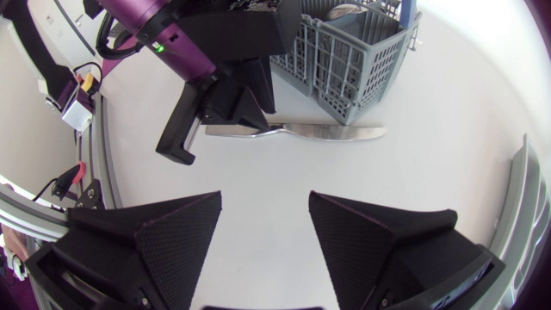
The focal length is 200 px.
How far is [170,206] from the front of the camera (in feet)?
0.229

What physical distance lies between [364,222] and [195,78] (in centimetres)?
13.1

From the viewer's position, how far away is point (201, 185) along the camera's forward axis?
0.717 ft

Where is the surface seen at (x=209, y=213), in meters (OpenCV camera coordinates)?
(-0.031, 0.036, 0.097)

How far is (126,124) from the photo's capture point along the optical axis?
0.297m

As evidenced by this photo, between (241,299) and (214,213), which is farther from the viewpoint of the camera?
(241,299)

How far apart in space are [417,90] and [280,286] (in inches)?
12.54

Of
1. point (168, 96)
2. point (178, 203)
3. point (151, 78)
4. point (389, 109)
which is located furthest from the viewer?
point (151, 78)

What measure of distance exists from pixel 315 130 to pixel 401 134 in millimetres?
113

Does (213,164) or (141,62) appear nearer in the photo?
(213,164)

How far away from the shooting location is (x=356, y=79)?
15.3cm

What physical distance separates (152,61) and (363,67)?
17.67 inches

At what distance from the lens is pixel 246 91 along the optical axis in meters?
0.147

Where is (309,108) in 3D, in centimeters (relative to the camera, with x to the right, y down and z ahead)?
(5.3, -4.7, 24.1)

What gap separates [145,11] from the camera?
0.076 m

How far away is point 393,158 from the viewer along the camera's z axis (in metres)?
0.193

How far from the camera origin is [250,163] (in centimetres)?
22.1

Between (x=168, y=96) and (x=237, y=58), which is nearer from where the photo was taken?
(x=237, y=58)

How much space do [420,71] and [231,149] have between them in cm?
33.4

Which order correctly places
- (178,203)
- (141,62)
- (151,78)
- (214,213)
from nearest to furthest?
(178,203) → (214,213) → (151,78) → (141,62)

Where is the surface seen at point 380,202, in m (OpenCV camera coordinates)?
(0.118, 0.061, 0.175)

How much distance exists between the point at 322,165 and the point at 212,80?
14.2 centimetres

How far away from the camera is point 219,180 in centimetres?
21.8
